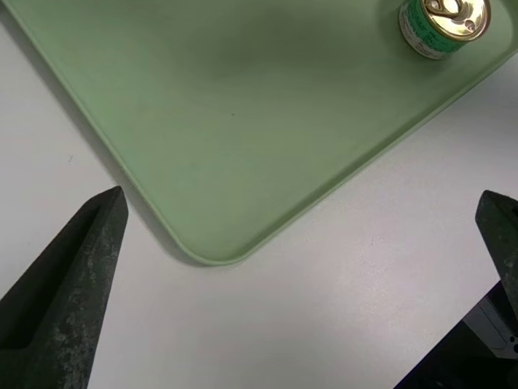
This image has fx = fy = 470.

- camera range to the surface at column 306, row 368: 32 centimetres
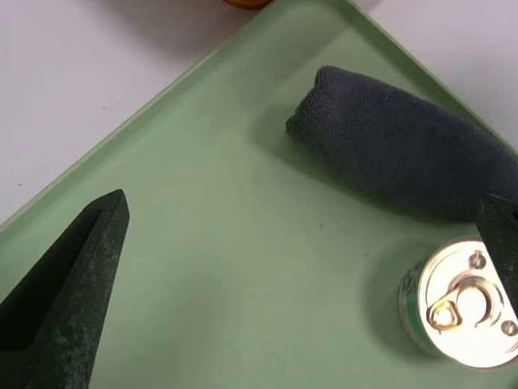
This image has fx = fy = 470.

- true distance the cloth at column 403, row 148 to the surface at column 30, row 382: 21 centimetres
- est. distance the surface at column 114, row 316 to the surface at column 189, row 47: 17 centimetres
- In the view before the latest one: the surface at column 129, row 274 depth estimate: 30 centimetres
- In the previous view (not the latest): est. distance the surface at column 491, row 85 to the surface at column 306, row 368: 29 centimetres
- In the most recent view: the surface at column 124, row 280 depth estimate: 26 centimetres
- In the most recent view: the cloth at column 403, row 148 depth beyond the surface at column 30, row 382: 17 centimetres
